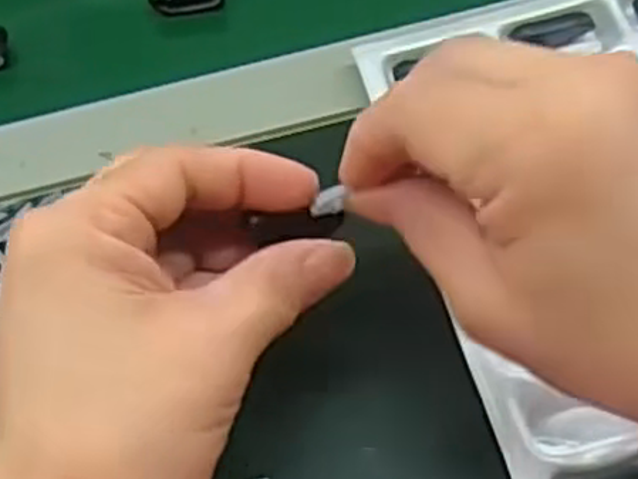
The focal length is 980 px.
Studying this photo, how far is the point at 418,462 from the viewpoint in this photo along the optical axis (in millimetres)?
346

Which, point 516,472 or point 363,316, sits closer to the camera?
point 516,472

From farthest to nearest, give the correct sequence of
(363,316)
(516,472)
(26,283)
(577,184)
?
(363,316), (516,472), (26,283), (577,184)

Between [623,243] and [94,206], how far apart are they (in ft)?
0.441

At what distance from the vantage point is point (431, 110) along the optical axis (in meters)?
0.253

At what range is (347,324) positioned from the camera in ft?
1.189

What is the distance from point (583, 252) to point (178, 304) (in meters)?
0.104

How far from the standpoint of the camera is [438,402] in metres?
0.353

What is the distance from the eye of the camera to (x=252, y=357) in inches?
10.76

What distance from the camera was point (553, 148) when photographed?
0.755 feet

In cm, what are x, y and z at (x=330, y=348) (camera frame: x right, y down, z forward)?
(0.4, 4.0, 36.1)

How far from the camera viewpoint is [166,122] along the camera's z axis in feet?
1.383

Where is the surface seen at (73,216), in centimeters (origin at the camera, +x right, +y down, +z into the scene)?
(-6.6, -0.6, 26.0)

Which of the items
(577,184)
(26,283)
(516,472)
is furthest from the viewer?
(516,472)

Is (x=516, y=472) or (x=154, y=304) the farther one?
(x=516, y=472)

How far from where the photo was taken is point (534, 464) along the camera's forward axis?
0.325 metres

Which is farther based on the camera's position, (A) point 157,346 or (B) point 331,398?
(B) point 331,398

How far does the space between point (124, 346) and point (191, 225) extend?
0.073 metres

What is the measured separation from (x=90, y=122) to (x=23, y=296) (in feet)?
0.575

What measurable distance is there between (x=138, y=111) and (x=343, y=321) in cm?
13.3

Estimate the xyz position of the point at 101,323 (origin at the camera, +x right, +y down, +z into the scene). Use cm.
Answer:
(-5.6, 2.1, 24.7)

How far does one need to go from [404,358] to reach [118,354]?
0.458 ft

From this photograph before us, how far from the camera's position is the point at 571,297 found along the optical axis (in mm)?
241
